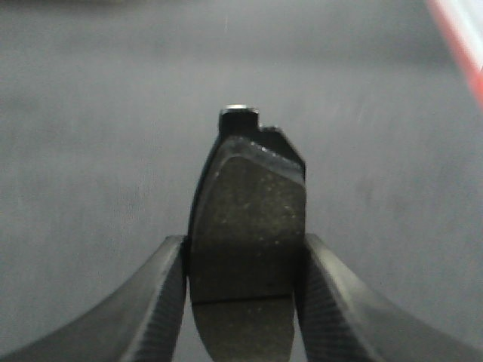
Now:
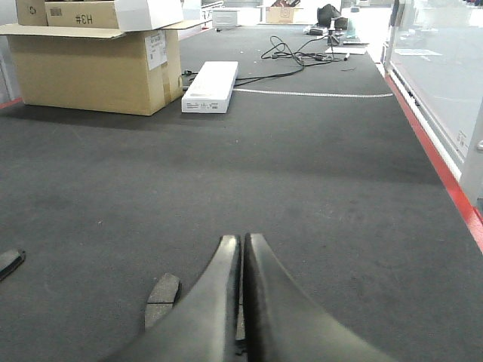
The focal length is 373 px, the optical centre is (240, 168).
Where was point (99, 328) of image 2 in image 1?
[85, 247]
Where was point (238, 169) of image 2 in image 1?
[229, 57]
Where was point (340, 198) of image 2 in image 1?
[347, 89]
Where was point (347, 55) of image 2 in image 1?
out of view
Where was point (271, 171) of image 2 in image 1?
[267, 59]
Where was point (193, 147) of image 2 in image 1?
[175, 31]
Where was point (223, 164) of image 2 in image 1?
[211, 52]
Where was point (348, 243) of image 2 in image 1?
[355, 143]
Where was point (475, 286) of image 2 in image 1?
out of view
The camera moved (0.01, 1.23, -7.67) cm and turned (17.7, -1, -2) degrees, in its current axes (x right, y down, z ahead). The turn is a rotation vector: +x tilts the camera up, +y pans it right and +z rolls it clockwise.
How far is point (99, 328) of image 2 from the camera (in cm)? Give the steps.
In image 1: (85, 247)
Lens distortion: small
Corrected for the turn = (85, 247) rotated by (-17.7, 1, 2) degrees = (69, 373)
Parallax in y = 373 − 328 = 45 px
Pixels from centre = 373 − 168 = 205 px
Depth = (focal length × move down − pixels from centre × move ahead) / parallax = (373 × 1.23 − 205 × (-7.67)) / 45 = (458.79 − (-1572.35)) / 45 = 2031.14 / 45 = 45.1 cm
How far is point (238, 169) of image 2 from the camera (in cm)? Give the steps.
In image 1: (229, 57)
Lens distortion: small
Corrected for the turn = (229, 57) rotated by (-17.7, 1, 2) degrees = (238, 175)
Parallax in y = 175 − 169 = 6 px, too small to triangulate
Depth ≈ 80.8 cm
